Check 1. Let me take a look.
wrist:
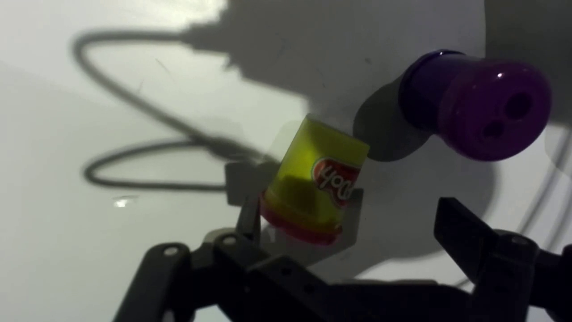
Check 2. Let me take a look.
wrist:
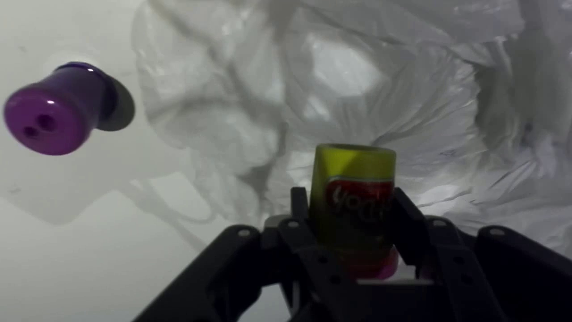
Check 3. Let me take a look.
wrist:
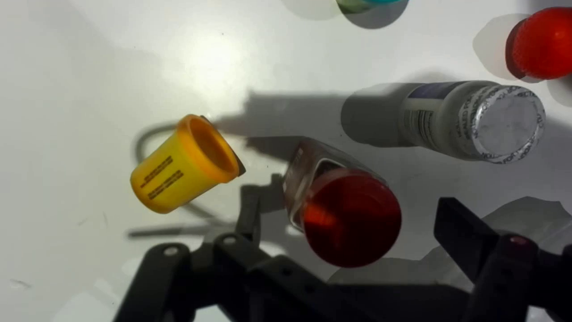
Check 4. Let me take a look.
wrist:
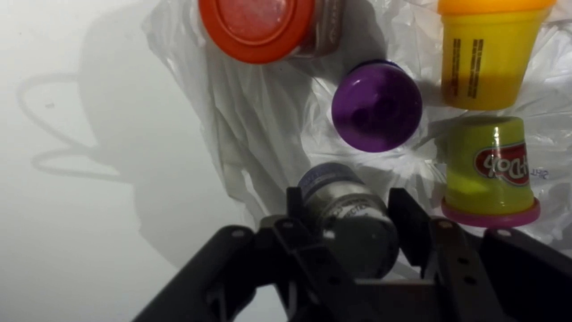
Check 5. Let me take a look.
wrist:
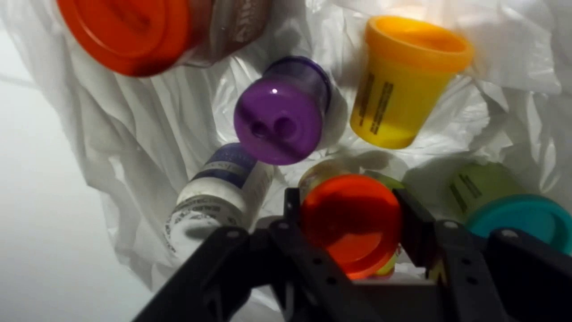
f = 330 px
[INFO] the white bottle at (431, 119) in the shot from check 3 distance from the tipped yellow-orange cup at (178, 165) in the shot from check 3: 15.3 cm
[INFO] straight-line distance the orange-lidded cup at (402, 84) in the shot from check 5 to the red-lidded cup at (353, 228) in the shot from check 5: 7.0 cm
